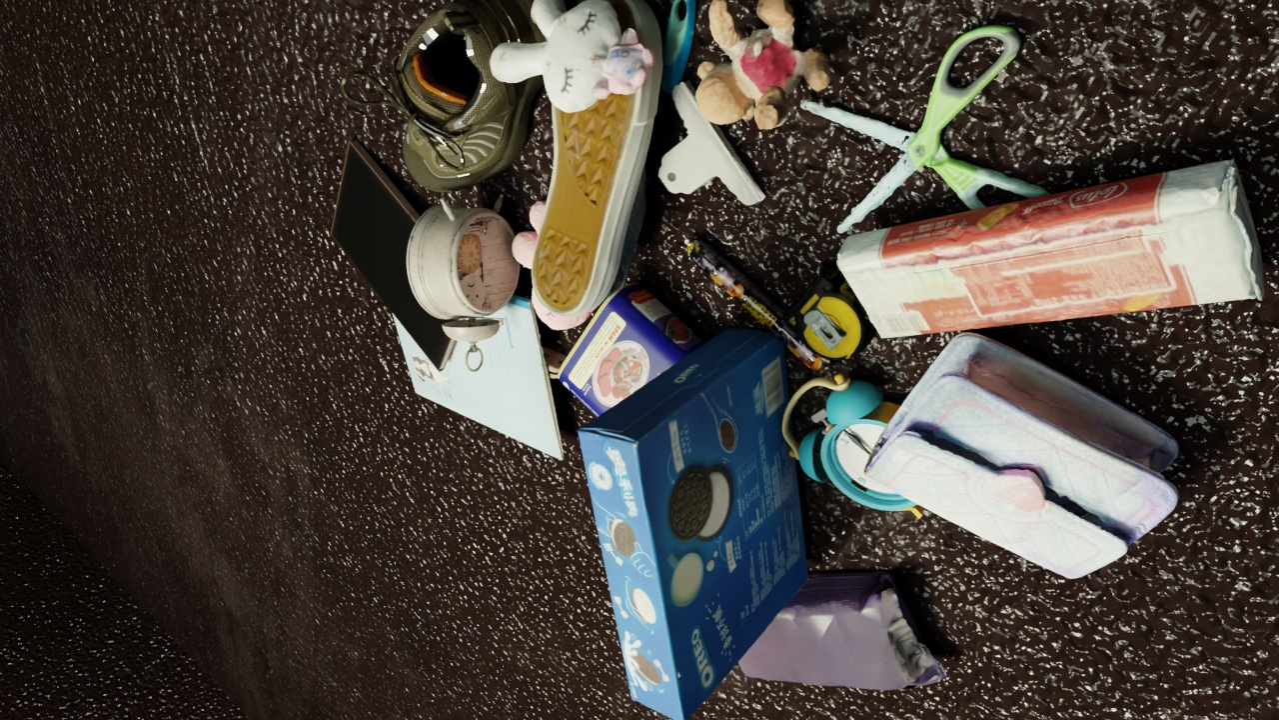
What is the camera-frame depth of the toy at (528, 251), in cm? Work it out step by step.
Opposite edges: (531, 208), (581, 324)
True size across the line of sight ≈ 11.0 cm
Apparent size = sqrt((581 - 531)^2 + (324 - 208)^2) = 126 px
Focal length ≈ 920 px
Depth = focal length * true size / apparent size = 920 * 11.0 / 126 = 80.3 cm
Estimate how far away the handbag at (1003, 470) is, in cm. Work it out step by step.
Opposite edges: (910, 391), (1161, 522)
True size across the line of sight ≈ 18.3 cm
Apparent size = sqrt((1161 - 910)^2 + (522 - 391)^2) = 283 px
Depth = focal length * true size / apparent size = 920 * 18.3 / 283 = 59.5 cm
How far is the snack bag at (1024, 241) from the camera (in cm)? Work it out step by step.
Opposite edges: (849, 284), (1255, 228)
True size across the line of sight ≈ 24.2 cm
Apparent size = sqrt((1255 - 849)^2 + (284 - 228)^2) = 410 px
Depth = focal length * true size / apparent size = 920 * 24.2 / 410 = 54.3 cm
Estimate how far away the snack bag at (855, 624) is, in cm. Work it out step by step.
Opposite edges: (739, 666), (942, 666)
True size across the line of sight ≈ 17.8 cm
Apparent size = 942 - 739 = 203 px
Depth = focal length * true size / apparent size = 920 * 17.8 / 203 = 80.7 cm
